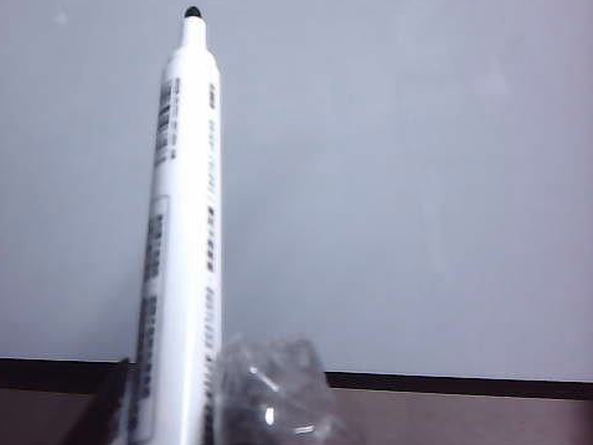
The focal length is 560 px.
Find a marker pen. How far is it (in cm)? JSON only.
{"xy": [179, 345], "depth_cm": 9.3}
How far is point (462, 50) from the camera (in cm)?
35.4
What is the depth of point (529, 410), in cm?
41.5
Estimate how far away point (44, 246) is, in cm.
52.9
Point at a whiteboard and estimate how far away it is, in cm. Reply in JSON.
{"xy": [410, 11], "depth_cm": 35.4}
